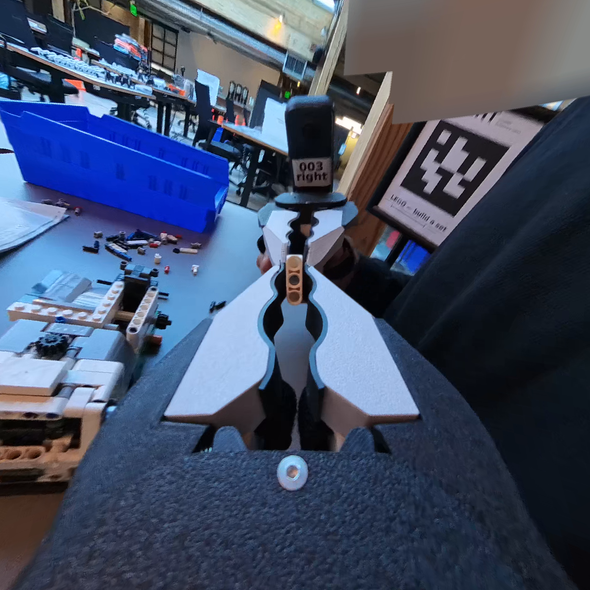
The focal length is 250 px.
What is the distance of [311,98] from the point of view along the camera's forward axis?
0.723ft

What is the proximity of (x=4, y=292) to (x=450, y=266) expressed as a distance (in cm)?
42.2

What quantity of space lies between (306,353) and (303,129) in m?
0.235

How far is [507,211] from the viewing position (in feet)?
0.728

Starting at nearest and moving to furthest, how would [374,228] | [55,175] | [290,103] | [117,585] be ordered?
[117,585], [290,103], [55,175], [374,228]

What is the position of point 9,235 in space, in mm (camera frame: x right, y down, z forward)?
(-318, -67, 286)

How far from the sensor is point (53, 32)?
3.775 meters

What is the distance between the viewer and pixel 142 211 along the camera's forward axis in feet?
1.426

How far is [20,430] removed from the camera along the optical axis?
13.0 cm

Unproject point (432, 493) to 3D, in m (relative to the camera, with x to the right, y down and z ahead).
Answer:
(0.025, 0.037, 0.046)

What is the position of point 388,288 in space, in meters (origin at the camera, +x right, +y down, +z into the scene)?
(0.134, -0.010, 0.364)

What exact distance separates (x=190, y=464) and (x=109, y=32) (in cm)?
747.7

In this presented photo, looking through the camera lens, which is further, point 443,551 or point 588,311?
point 588,311

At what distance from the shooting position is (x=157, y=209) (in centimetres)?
43.3

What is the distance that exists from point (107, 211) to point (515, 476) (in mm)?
569

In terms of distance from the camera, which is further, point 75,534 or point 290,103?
point 290,103

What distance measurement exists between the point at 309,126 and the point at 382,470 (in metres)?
0.259

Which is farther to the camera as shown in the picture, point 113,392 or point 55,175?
point 55,175

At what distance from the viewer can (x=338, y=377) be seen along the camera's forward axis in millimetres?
74

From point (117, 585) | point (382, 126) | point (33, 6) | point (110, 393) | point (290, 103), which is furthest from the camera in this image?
point (33, 6)

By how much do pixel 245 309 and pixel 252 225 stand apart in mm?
531

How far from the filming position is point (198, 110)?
2.770 m

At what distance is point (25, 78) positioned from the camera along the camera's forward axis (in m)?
2.296
